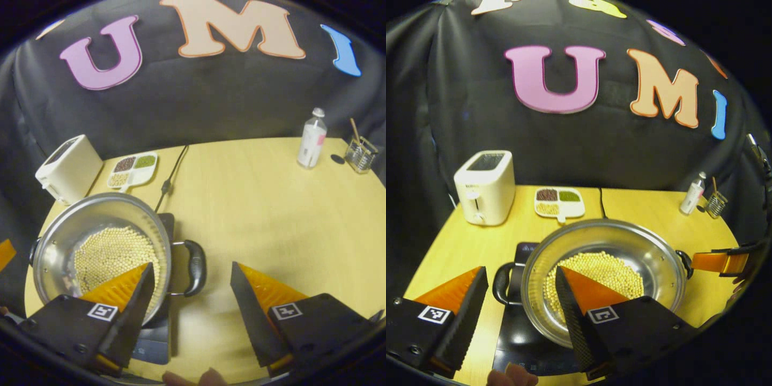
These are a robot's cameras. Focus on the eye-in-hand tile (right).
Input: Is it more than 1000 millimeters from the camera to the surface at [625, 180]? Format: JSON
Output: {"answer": false}
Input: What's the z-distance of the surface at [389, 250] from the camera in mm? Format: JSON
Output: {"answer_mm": 261}
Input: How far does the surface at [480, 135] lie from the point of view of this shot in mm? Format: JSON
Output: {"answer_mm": 487}
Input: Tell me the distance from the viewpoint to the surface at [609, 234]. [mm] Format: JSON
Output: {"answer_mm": 331}
